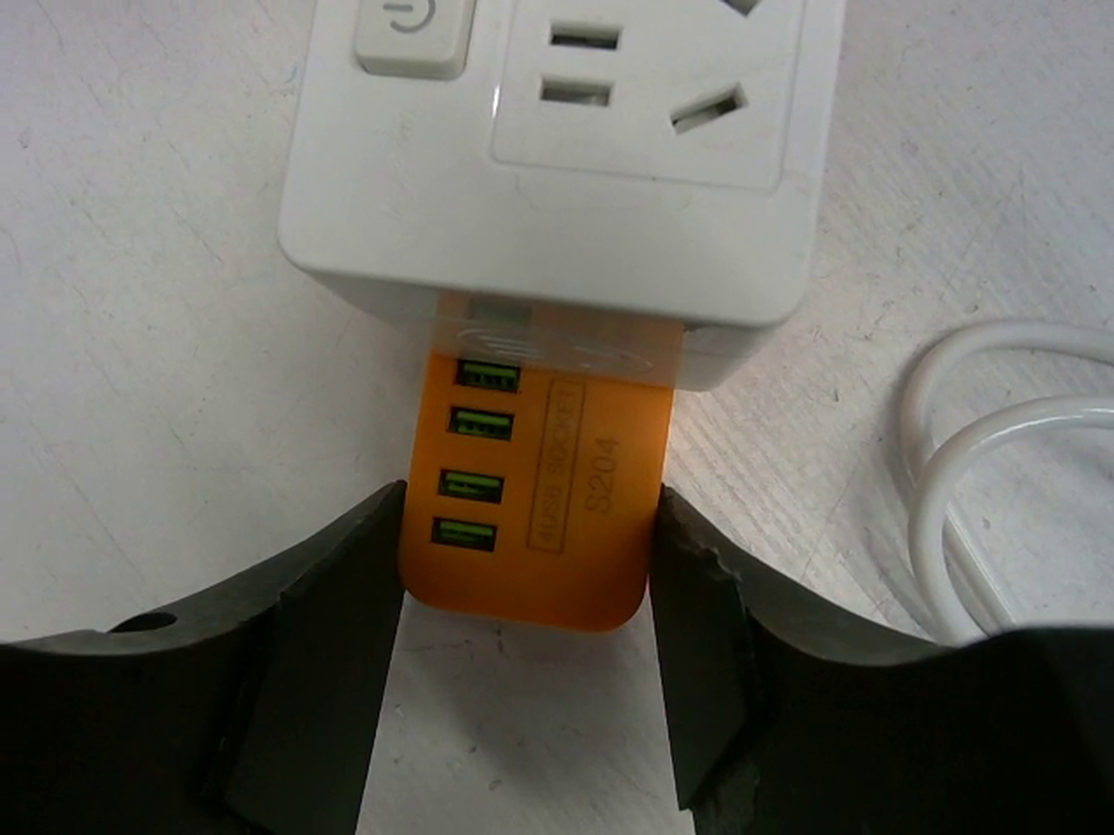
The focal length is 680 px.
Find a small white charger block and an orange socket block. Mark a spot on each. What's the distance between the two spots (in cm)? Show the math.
Small white charger block: at (559, 183), depth ≈ 7.3 cm
Orange socket block: at (528, 521), depth ≈ 13.3 cm
Offset across the image ≈ 4.5 cm
Depth offset = 13.3 - 7.3 = 6.0 cm
Distance = sqrt(offset across the image^2 + depth offset^2) = sqrt(4.5^2 + 6.0^2) = 7.5 cm
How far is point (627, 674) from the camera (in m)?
0.159
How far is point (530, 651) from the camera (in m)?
0.161
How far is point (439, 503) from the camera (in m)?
0.135
